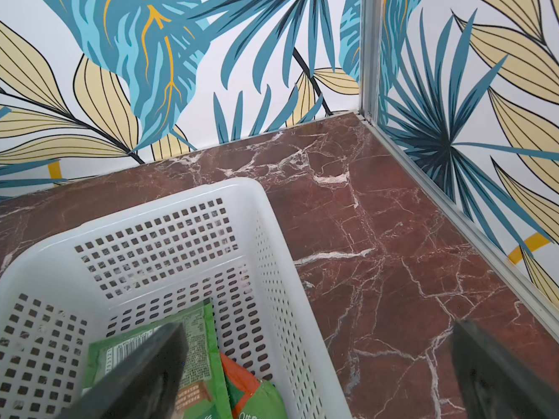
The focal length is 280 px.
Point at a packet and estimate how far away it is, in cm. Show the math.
Pixel: (257, 403)
Edge pixels: (229, 396), (274, 387)
Size in the image = sqrt((274 - 229)^2 + (396 - 387)^2) = 46 px
Actual size: about 4.4 cm
Depth = focal length * actual size / size in the image = 280 * 4.4 / 46 = 26.8 cm
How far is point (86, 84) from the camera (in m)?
0.508
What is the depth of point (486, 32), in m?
0.361
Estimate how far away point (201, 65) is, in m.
0.555
